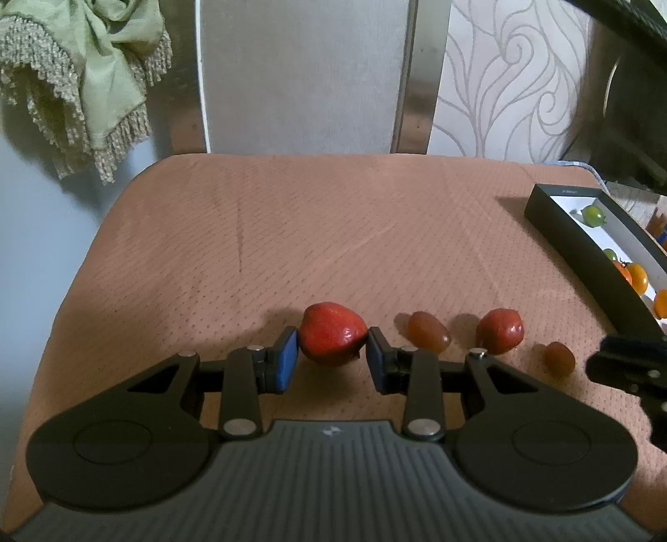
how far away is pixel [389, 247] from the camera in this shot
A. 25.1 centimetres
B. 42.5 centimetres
A
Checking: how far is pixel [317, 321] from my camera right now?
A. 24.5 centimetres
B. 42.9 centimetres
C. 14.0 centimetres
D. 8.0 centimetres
C
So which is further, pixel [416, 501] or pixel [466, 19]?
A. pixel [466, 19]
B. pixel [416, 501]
A
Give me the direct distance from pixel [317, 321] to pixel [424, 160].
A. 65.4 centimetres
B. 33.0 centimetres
B
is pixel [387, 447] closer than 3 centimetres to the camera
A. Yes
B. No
B
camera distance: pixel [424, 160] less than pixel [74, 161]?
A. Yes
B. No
B
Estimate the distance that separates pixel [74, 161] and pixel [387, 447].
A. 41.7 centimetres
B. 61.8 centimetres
A
